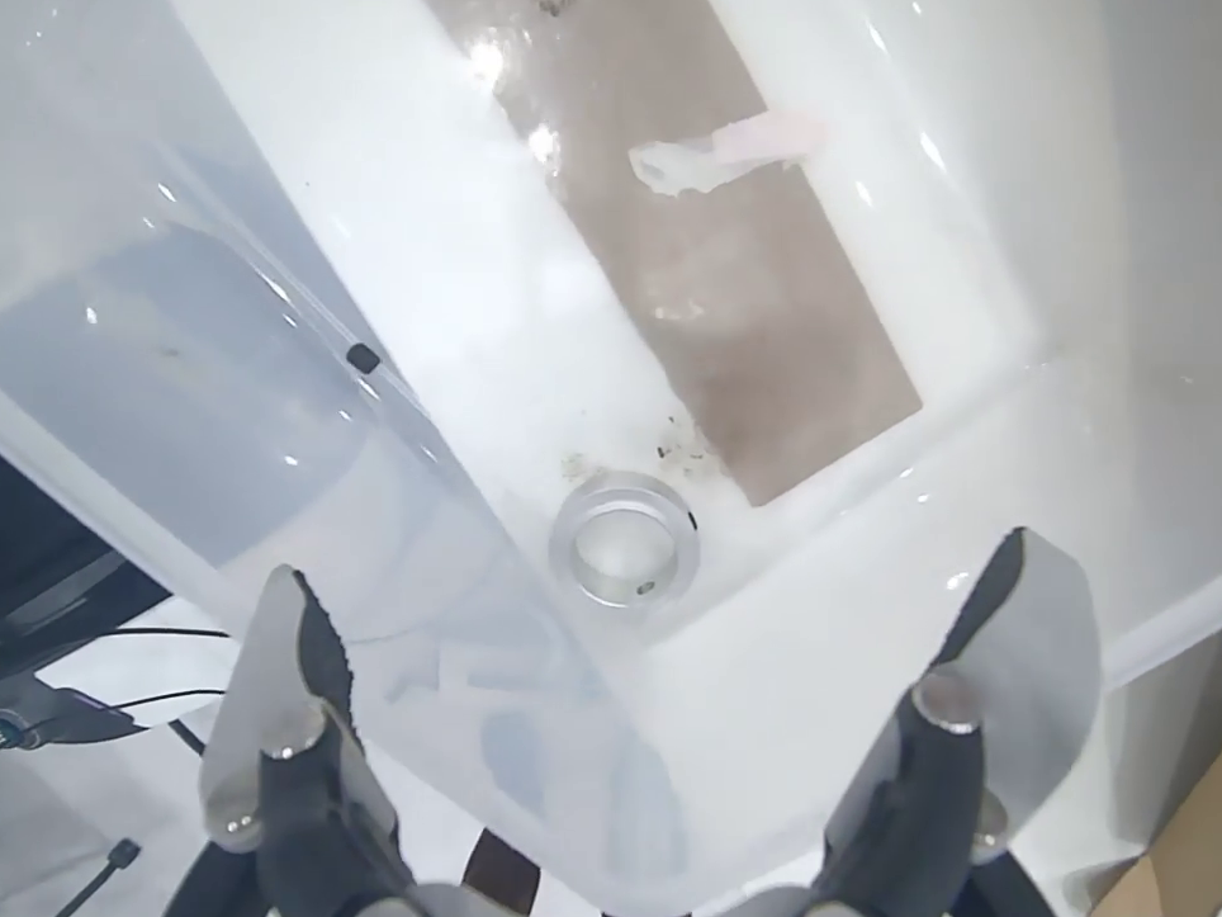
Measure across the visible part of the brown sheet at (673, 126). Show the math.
True size ≈ 5.9 cm
Endpoints: (560, 202), (749, 76)
Size in the image = √((749 − 560)² + (202 − 76)²) = 227 px
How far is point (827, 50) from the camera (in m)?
0.151
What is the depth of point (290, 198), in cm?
16.8
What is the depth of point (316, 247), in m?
0.174
